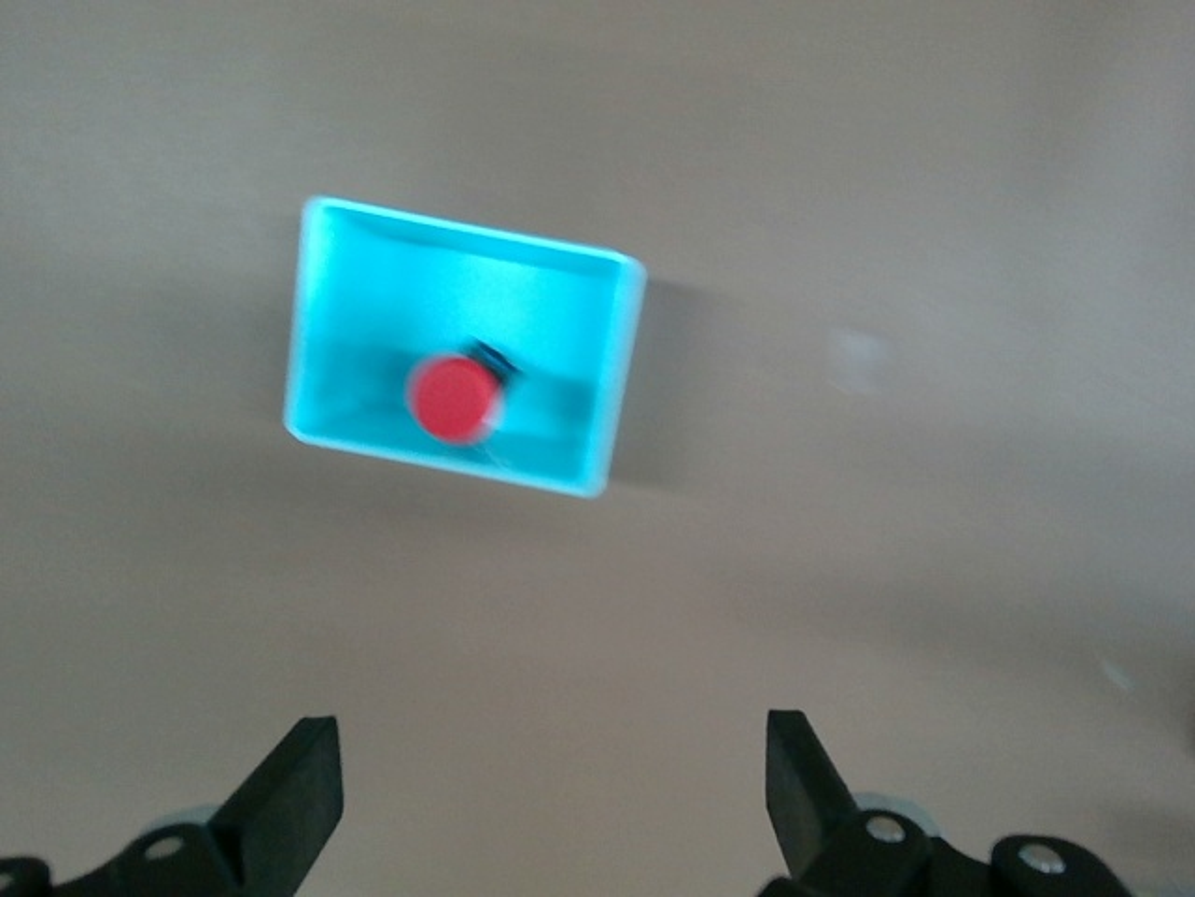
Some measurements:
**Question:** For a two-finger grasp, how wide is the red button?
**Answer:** approx. 4.0 cm

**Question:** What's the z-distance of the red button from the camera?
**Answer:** approx. 32.0 cm

